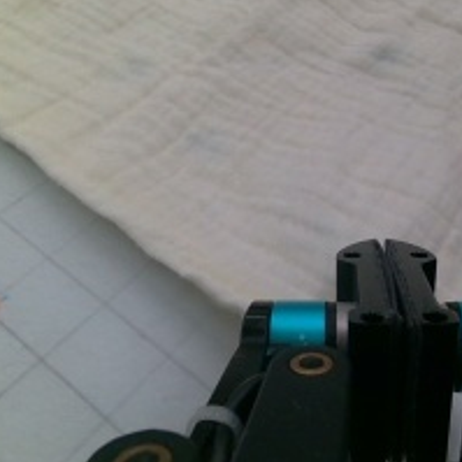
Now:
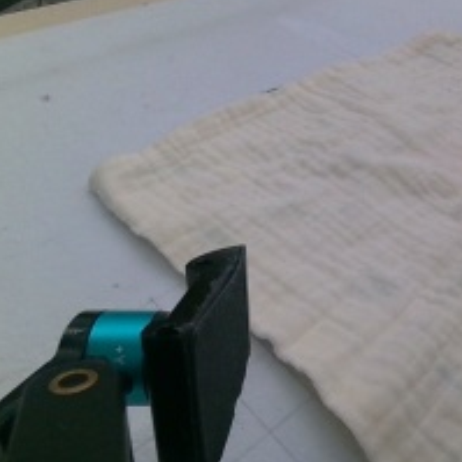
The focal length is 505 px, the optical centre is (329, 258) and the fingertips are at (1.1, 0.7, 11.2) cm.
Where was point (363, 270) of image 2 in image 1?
[119, 54]
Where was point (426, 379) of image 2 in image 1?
[172, 147]
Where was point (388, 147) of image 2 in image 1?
out of view
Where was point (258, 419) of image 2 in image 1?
out of view
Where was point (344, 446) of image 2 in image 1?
[79, 216]
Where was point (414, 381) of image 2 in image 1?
[156, 149]
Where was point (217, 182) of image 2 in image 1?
out of view
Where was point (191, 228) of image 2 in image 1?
out of view
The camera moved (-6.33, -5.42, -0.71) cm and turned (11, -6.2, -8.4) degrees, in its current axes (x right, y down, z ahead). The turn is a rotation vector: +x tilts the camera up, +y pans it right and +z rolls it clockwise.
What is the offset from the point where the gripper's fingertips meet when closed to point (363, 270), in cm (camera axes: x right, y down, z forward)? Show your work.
Same point in image 1: (119, 54)
Lens distortion: small
Corrected for the turn = (119, 54) rotated by (-11, 6.2, 8.4) degrees = (213, 143)
Shift in x = 213 - 363 = -150 px
Pixels from centre = 213 - 329 = -116 px
Depth = (focal length * move right - pixels from centre * move ahead) / shift = (505 * (-6.33) - (-116) * (-0.71)) / (-150) = (-3196.65 - 82.36) / (-150) = -3279.01 / (-150) = 21.9 cm
Right of the camera = (x - centre x) * depth / focal length = (363 - 329) * 21.9 / 505 = 1.5 cm
Down from the camera = (y - centre y) * depth / focal length = (270 - 258) * 21.9 / 505 = 0.5 cm
From the fingertips = (right, down, depth) - fingertips = (1.5, 0.5, 21.9) - (1.1, 0.7, 11.2) = (0.4, -0.2, 10.7) cm
Between the fingers? no
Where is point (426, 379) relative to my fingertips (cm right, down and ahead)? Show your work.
Same point in image 1: (172, 147)
Lens distortion: small
Corrected for the turn = (172, 147) rotated by (-11, 6.2, 8.4) degrees = (243, 230)
Shift in x = 243 - 426 = -183 px
Pixels from centre = 243 - 329 = -86 px
Depth = (focal length * move right - pixels from centre * move ahead) / shift = (505 * (-6.33) - (-86) * (-0.71)) / (-183) = (-3196.65 - 61.06) / (-183) = -3257.71 / (-183) = 17.8 cm
Right of the camera = (x - centre x) * depth / focal length = (426 - 329) * 17.8 / 505 = 3.4 cm
Down from the camera = (y - centre y) * depth / focal length = (379 - 258) * 17.8 / 505 = 4.3 cm
From the fingertips = (right, down, depth) - fingertips = (3.4, 4.3, 17.8) - (1.1, 0.7, 11.2) = (2.3, 3.6, 6.6) cm
Between the fingers? no
